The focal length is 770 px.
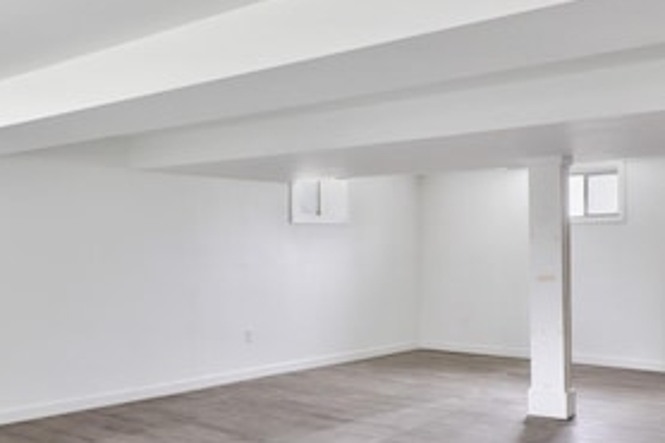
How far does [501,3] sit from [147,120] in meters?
2.44

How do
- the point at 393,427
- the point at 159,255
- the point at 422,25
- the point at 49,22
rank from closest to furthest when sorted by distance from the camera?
the point at 422,25
the point at 49,22
the point at 393,427
the point at 159,255

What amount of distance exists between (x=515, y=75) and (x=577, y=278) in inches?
213

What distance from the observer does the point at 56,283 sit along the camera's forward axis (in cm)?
631

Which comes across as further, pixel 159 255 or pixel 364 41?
pixel 159 255

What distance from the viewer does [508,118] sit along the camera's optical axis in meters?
4.74

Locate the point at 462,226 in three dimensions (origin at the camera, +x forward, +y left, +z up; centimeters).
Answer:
(1043, -167, -11)

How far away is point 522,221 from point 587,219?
813 millimetres

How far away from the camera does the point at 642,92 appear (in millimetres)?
4251

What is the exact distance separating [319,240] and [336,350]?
1.35 m

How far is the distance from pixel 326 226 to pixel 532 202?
3.17m

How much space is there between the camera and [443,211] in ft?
34.9

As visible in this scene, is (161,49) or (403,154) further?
(403,154)

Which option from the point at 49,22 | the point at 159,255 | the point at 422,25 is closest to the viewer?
the point at 422,25

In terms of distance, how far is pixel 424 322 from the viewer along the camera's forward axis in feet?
35.1

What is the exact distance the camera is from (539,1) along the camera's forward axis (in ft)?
8.57

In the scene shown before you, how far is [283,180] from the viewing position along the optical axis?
8392 millimetres

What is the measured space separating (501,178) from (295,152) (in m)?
4.98

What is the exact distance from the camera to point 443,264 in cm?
1055

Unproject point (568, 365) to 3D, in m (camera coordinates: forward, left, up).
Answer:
(6.40, -1.90, -1.19)

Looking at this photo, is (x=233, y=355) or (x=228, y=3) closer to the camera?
(x=228, y=3)

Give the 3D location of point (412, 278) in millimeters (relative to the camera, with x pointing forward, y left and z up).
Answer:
(10641, -1061, -812)

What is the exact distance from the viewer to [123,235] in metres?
6.91
